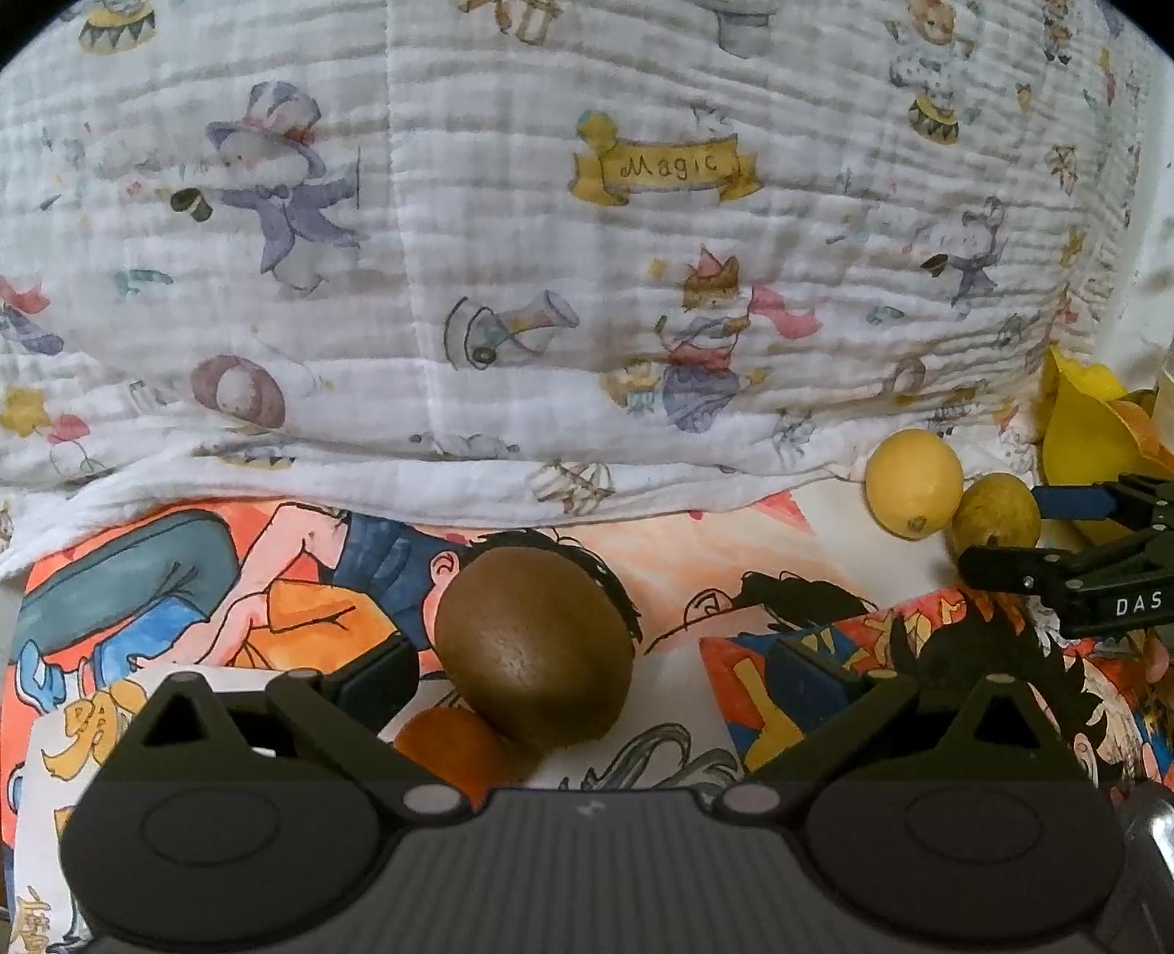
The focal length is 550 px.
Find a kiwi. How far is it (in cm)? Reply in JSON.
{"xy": [534, 644], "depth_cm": 14.3}
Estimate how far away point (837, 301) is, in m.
0.211
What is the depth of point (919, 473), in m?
0.239
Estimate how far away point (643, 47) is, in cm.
12.4
